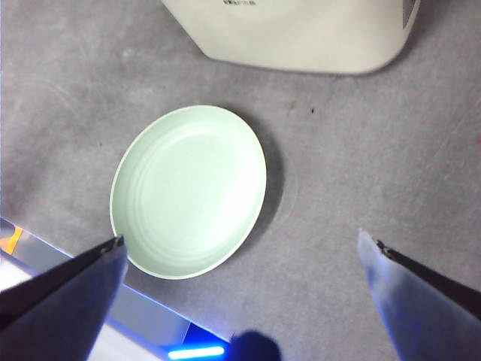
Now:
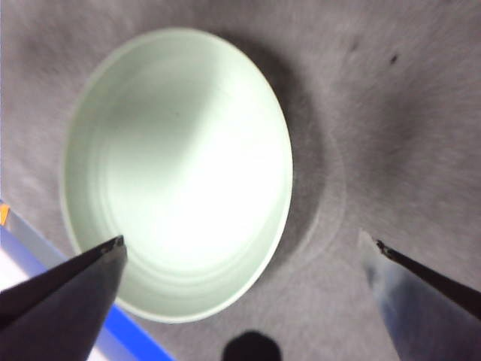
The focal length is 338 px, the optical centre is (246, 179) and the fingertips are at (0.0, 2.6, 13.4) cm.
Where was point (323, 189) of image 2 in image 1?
[284, 181]
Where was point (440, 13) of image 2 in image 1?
[331, 87]
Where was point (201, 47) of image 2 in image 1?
[208, 113]
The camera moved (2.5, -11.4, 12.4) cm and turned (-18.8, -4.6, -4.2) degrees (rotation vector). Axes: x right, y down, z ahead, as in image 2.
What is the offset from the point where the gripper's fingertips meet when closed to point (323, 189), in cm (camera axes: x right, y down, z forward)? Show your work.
Same point in image 1: (284, 181)
Lens distortion: small
Without the rotation = (284, 181) rotated by (18.8, 4.6, 4.2) degrees = (319, 70)
Shift in y = 70 - 189 = -119 px
Pixels from centre = 70 - 179 = -109 px
Depth = (focal length × move down - pixels from centre × move ahead) / shift = (338 × (-11.4) - (-109) × 12.4) / (-119) = (-3853.2 - (-1351.6)) / (-119) = -2501.6 / (-119) = 21.0 cm
Right of the camera = (x - centre x) × depth / focal length = (323 - 246) × 21.0 / 338 = 4.8 cm
Down from the camera = (y - centre y) × depth / focal length = (189 - 179) × 21.0 / 338 = 0.6 cm
Offset = (right, down, depth) - fingertips = (4.8, 0.6, 21.0) - (0.0, 2.6, 13.4) = (4.8, -2.0, 7.6) cm
Between the fingers? no
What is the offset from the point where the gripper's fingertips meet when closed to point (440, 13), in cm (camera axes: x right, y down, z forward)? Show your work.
Same point in image 1: (331, 87)
Lens distortion: small
Without the rotation = (331, 87) rotated by (18.8, 4.6, 4.2) degrees = (390, -44)
Shift in y = -44 - 13 = -57 px
Pixels from centre = -44 - 179 = -223 px
Depth = (focal length × move down - pixels from centre × move ahead) / shift = (338 × (-11.4) - (-223) × 12.4) / (-57) = (-3853.2 - (-2765.2)) / (-57) = -1088 / (-57) = 19.1 cm
Right of the camera = (x - centre x) × depth / focal length = (440 - 246) × 19.1 / 338 = 11.0 cm
Down from the camera = (y - centre y) × depth / focal length = (13 - 179) × 19.1 / 338 = -9.4 cm
Offset = (right, down, depth) - fingertips = (11.0, -9.4, 19.1) - (0.0, 2.6, 13.4) = (11.0, -12.0, 5.7) cm
Between the fingers? no
